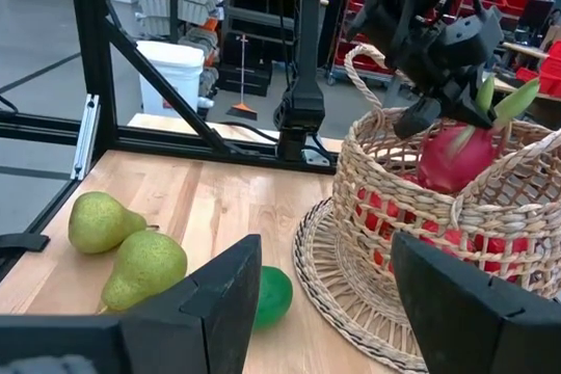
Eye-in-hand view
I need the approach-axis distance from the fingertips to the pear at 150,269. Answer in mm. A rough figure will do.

Approx. 208 mm

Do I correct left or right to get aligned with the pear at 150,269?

Left

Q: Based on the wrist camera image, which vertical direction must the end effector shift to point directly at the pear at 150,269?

Down

